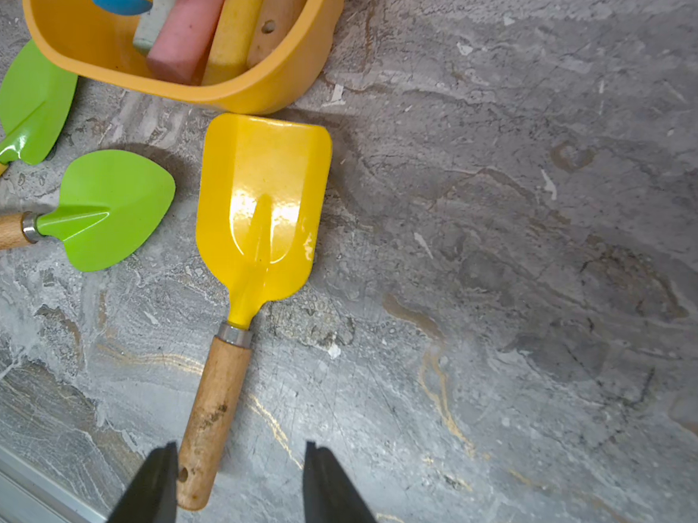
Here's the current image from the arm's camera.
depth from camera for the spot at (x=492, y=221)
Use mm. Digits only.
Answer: 203
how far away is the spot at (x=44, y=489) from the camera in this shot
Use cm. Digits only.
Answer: 24.1
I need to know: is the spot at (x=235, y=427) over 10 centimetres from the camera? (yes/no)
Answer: yes
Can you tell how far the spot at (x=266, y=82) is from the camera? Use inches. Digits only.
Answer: 6.3
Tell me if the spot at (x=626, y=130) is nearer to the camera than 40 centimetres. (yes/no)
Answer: yes
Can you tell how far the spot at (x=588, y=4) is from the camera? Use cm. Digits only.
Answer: 19.8
